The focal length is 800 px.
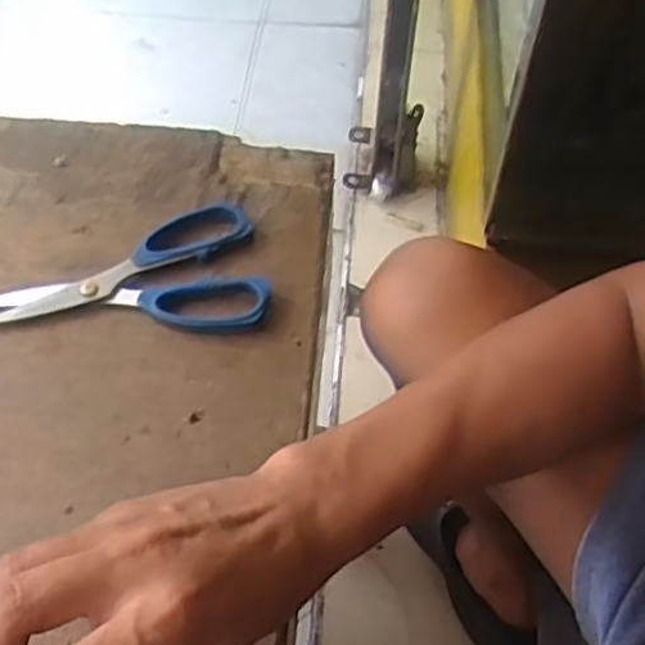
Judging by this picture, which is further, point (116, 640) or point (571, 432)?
point (571, 432)

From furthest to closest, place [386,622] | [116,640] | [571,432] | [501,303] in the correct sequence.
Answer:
[386,622] > [501,303] > [571,432] > [116,640]

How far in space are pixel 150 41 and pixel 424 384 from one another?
1.546 metres

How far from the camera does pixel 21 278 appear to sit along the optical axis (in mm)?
505

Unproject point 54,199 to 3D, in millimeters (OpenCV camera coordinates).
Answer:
(-184, -84, 546)

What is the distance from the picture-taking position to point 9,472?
0.428 metres

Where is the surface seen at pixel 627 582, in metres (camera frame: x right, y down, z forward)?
(0.191, 0.163, 0.500)

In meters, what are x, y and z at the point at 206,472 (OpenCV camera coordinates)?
(-0.063, 0.081, 0.428)

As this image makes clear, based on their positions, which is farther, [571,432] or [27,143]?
[27,143]

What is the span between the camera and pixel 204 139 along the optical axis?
1.898 ft

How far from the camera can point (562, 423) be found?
42.3cm

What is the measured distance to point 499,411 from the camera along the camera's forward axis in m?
0.400

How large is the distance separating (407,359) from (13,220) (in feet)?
0.920

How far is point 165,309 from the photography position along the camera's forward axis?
0.481 metres

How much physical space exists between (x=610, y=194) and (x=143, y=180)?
1.250 ft

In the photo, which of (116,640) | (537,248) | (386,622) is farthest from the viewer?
(386,622)

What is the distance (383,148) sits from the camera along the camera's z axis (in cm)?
118.1

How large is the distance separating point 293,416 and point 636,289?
0.647 ft

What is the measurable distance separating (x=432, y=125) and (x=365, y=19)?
0.607 metres

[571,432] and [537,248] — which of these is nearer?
[571,432]

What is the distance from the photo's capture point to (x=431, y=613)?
0.853m

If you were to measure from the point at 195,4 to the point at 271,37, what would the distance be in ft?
0.643

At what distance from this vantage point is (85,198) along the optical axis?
0.546 meters
